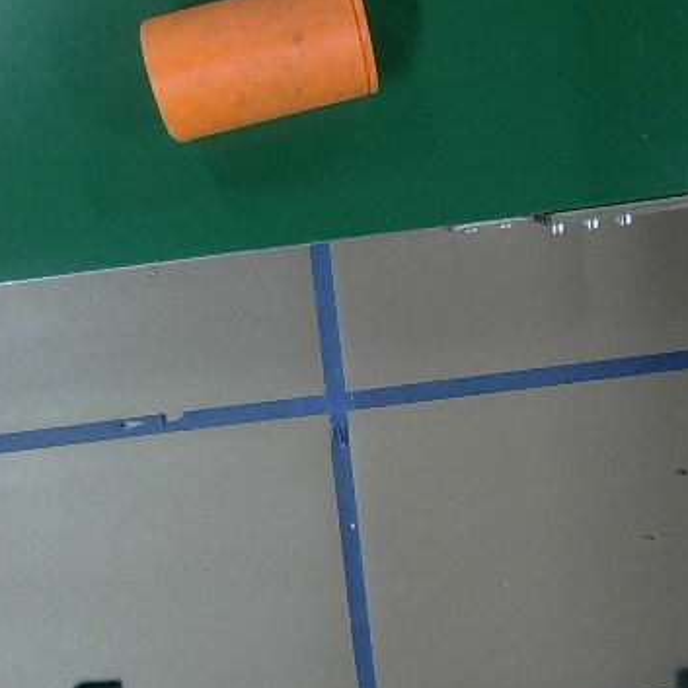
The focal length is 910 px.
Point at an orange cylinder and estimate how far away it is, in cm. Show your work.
Location: (277, 51)
Endpoints: (150, 84), (367, 28)
Size in the image = sqrt((367 - 150)**2 + (84 - 28)**2) = 224 px
True size ~ 8.2 cm
Distance from the camera = focal length * true size / size in the image = 910 * 8.2 / 224 = 33.3 cm
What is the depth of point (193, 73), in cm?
33.2
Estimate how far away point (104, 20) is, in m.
0.36
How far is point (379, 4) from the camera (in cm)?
35.8
